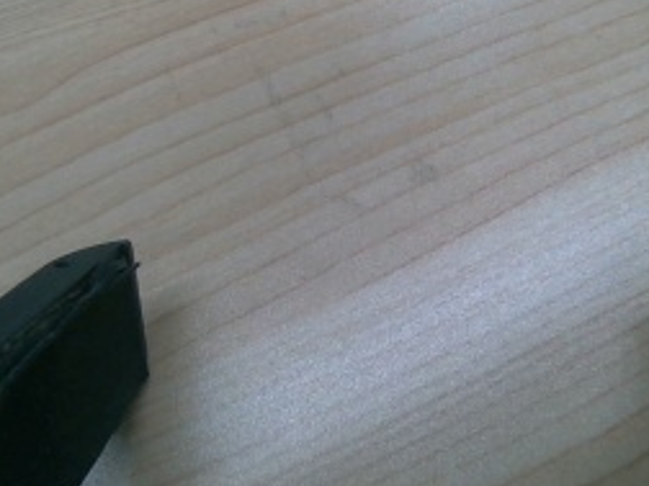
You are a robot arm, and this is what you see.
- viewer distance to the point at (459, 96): 12 cm
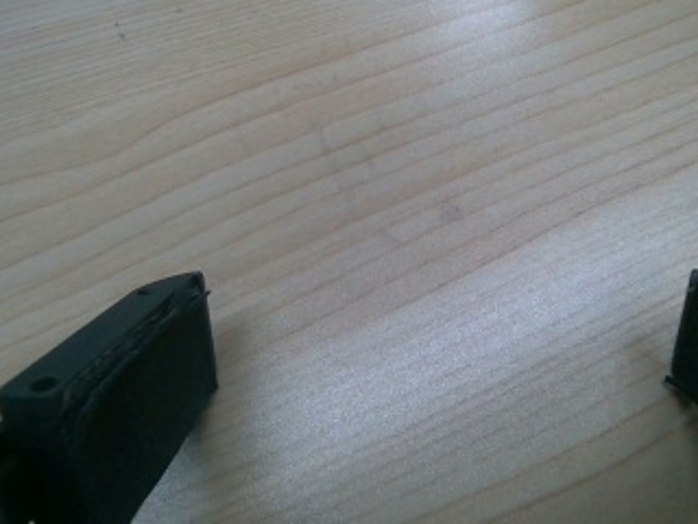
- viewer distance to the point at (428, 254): 11 cm
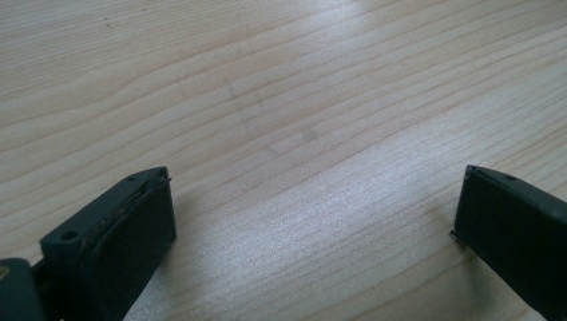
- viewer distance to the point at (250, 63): 13 cm
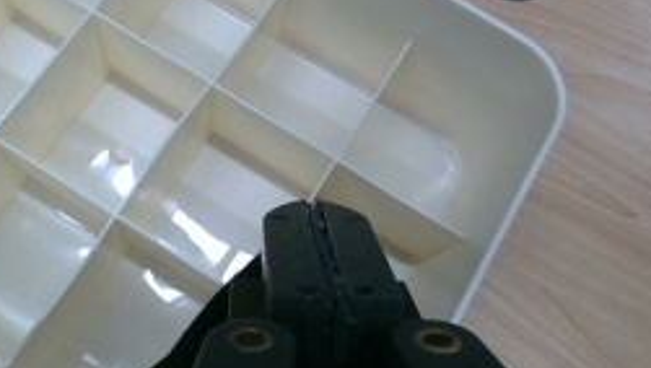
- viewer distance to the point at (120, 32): 22 cm
